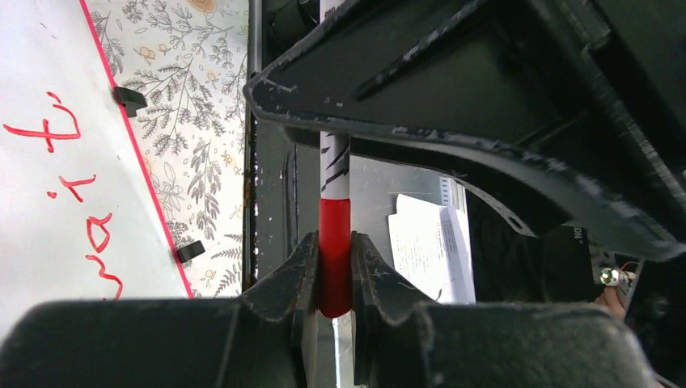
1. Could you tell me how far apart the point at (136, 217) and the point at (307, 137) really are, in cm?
About 19.6 cm, straight-line.
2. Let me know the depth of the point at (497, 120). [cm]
9.8 cm, roughly.
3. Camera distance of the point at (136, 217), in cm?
26.9 cm, roughly.
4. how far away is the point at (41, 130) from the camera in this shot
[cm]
19.8 cm or so.
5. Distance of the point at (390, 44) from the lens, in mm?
103 mm from the camera.
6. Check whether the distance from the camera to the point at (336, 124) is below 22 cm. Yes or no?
Yes.
